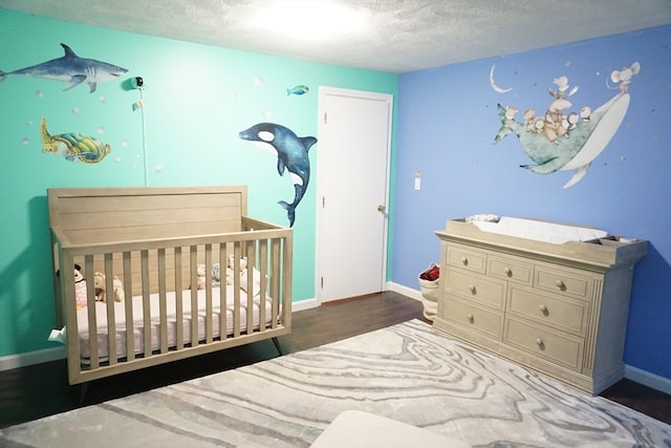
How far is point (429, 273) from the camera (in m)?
3.908
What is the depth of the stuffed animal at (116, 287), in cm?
281.8
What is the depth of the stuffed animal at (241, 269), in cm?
318.1
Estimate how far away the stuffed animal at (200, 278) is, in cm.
317.6
